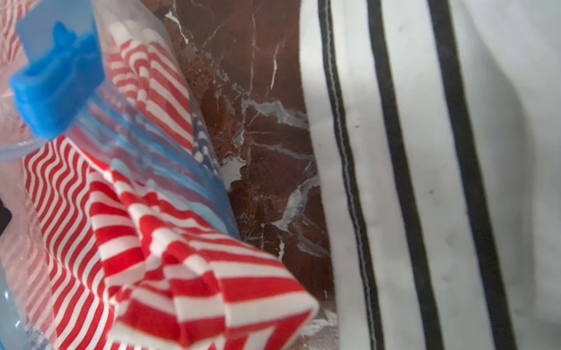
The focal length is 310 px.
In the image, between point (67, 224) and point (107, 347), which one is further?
point (67, 224)

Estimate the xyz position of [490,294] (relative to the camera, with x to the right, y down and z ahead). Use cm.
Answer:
(6.2, 3.4, 10.3)

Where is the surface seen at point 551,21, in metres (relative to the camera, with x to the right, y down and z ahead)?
(0.068, -0.037, 0.093)

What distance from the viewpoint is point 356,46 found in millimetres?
119

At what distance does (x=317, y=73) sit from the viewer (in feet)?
0.42

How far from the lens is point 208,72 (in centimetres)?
17.0

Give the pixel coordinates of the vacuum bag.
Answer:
(4, 337)

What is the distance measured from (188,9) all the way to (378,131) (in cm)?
13.2

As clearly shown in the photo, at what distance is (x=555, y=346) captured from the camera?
0.10m

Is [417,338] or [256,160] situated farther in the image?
[256,160]

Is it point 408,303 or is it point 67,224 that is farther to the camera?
point 67,224

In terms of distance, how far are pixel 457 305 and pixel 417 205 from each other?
3.1 centimetres

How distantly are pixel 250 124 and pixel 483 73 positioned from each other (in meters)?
0.09

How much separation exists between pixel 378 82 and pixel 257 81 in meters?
0.07

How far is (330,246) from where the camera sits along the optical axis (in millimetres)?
129

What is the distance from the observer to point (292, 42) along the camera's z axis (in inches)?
6.04

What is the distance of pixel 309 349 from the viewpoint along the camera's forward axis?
5.52 inches

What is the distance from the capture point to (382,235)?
11.6cm
